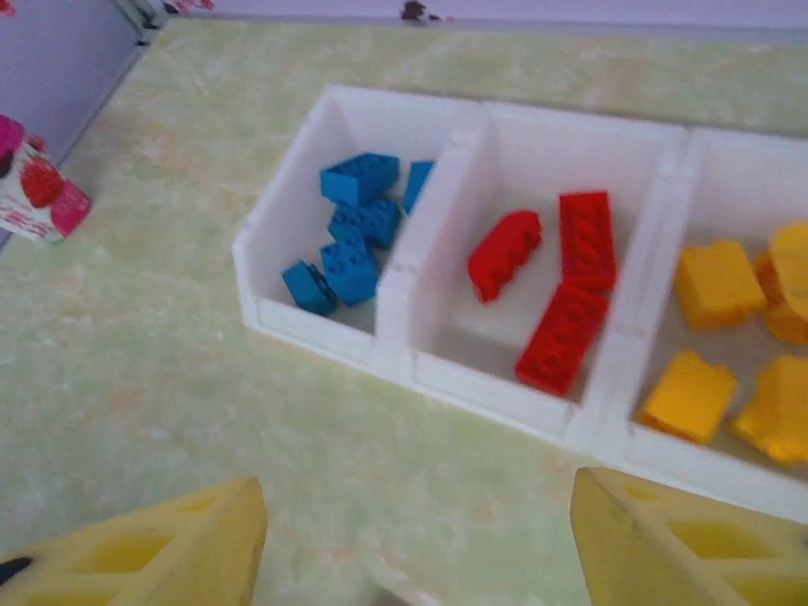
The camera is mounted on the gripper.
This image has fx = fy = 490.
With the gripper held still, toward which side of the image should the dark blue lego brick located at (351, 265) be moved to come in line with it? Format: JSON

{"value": "right"}

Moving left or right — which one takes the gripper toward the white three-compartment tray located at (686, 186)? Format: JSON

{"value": "right"}

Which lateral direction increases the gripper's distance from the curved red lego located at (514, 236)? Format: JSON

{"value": "left"}

